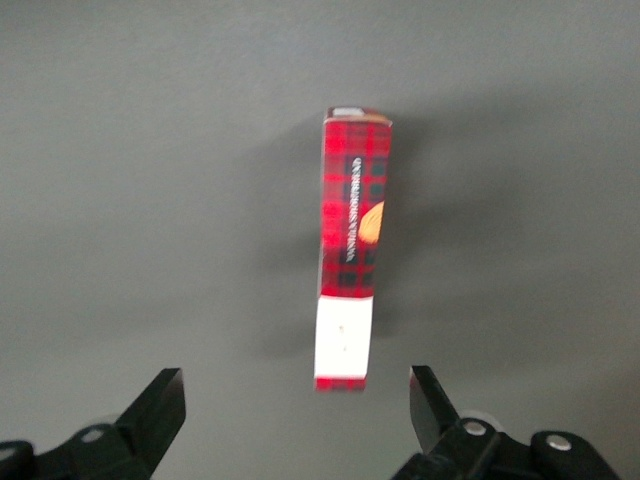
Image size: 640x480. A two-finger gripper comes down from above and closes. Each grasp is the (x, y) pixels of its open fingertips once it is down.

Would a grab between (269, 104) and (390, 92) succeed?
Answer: No

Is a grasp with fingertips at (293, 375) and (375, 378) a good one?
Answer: No

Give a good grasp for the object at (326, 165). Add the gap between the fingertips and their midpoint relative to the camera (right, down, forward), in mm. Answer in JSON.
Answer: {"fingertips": [[306, 256], [384, 259]], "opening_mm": 60, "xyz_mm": [17, 10, 299]}

